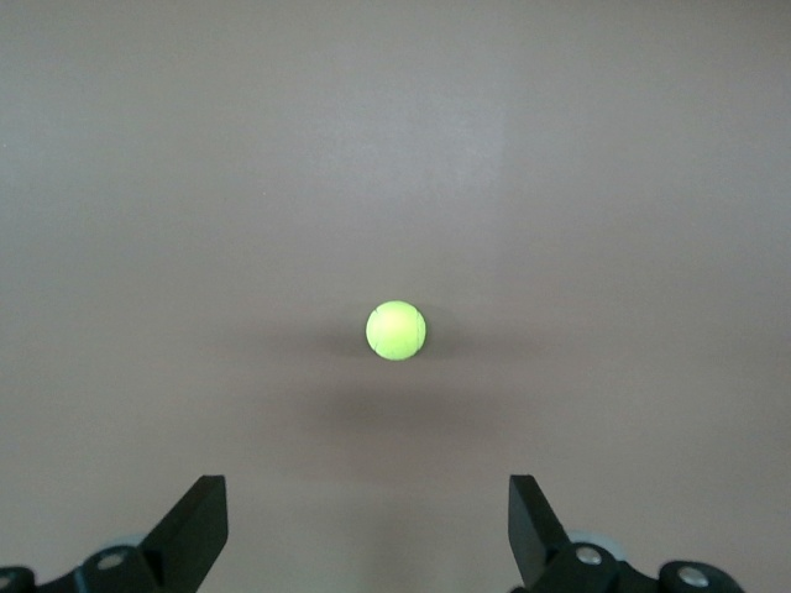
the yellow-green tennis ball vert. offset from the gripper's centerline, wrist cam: up 0.7 cm
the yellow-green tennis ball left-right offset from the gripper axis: right 0.8 cm
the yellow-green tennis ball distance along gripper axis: 35.7 cm
